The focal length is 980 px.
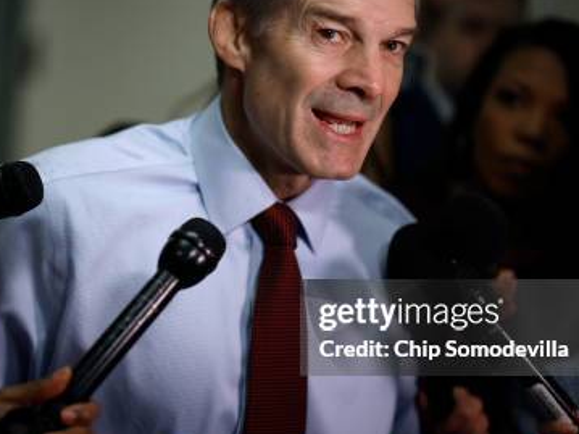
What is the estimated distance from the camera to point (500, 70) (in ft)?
5.66

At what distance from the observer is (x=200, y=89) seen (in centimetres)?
234

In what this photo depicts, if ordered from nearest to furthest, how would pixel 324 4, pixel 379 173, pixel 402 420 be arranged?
pixel 324 4, pixel 402 420, pixel 379 173

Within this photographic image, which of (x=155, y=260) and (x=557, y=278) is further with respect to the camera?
(x=557, y=278)

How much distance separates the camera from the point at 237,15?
115cm

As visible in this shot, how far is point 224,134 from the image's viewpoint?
1216mm

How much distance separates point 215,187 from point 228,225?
49 mm

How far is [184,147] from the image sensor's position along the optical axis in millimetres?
1244

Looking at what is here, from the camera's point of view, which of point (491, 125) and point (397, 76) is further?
point (491, 125)

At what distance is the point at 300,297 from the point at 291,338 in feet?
0.17

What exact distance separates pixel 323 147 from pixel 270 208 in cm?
14

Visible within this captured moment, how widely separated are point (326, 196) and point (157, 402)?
35 centimetres

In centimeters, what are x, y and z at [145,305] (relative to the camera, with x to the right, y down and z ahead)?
(-12, 7, 81)

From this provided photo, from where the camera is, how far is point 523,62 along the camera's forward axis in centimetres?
170

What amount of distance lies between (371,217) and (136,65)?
64.2 inches

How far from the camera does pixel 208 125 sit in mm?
1233

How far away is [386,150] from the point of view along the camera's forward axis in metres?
1.65

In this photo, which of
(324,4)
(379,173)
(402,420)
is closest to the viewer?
(324,4)

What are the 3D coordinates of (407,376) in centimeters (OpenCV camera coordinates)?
(15, 21, 128)

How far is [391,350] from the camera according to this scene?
1255 mm

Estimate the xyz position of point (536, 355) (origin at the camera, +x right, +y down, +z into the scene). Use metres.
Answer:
(0.31, 0.17, 1.25)

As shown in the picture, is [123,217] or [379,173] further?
[379,173]

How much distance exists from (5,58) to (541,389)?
2639 mm
